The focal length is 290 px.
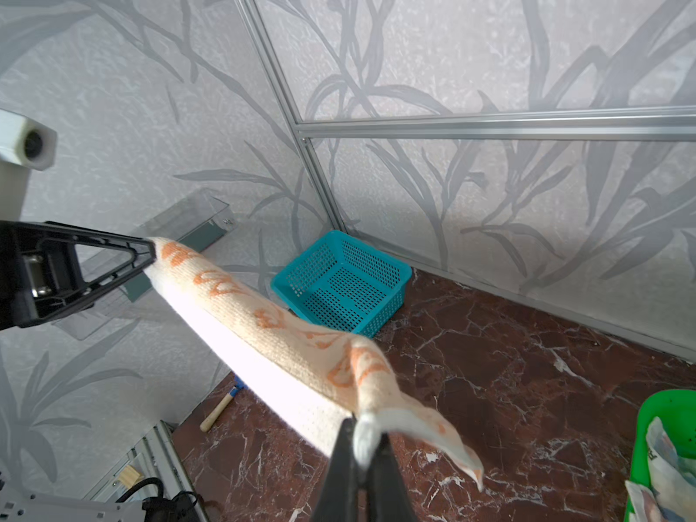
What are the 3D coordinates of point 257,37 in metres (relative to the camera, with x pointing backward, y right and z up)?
(-0.712, -0.213, 0.498)

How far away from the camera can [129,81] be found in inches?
23.28

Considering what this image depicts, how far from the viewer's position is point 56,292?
21.7 centimetres

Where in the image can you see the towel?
(290, 334)

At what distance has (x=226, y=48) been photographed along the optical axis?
689 mm

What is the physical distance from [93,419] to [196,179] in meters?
0.562

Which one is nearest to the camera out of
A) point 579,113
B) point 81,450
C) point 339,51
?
point 579,113

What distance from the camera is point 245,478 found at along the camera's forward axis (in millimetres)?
608

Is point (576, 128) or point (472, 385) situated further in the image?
point (472, 385)

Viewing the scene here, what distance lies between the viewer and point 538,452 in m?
0.471

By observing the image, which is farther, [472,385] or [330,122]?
[330,122]

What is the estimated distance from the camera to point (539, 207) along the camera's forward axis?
1.775ft

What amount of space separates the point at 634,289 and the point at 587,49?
39.5cm

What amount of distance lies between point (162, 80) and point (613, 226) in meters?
0.888

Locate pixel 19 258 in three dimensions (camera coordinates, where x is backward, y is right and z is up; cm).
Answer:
(-20.3, -21.7, 0.2)

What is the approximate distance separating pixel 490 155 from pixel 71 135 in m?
0.769

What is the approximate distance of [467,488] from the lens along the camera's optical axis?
1.549 ft

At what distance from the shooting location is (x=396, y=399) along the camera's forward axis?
0.091 meters
